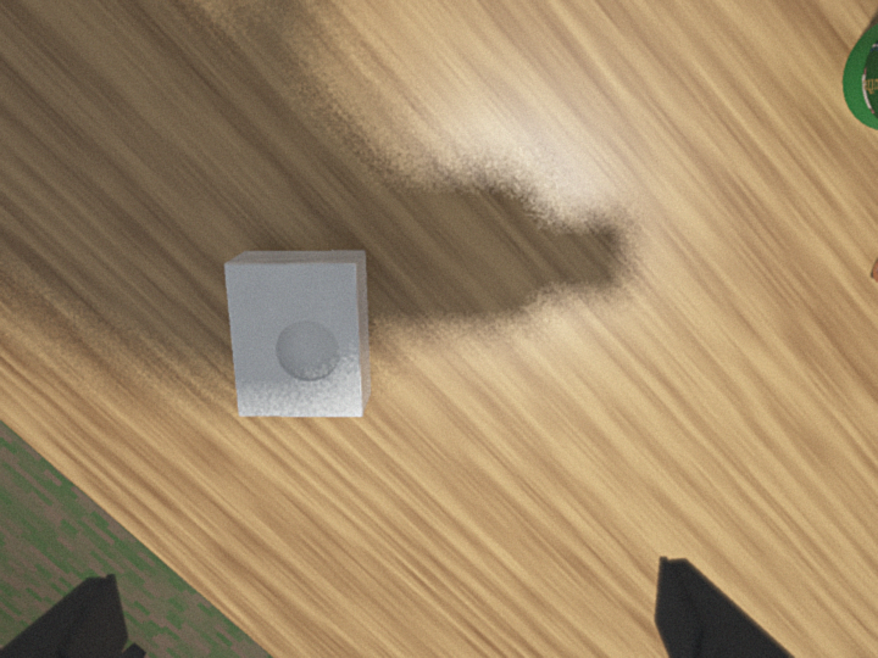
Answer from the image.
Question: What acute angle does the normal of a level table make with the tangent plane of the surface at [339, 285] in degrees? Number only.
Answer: 90

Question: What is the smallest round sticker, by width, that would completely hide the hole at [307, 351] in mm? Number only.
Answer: 25

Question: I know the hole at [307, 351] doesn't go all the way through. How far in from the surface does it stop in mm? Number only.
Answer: 4

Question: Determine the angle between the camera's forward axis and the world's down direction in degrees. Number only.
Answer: 17

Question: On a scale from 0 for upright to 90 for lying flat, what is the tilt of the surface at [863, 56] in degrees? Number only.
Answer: 1

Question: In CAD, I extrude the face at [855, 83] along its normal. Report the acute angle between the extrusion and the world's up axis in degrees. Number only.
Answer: 90

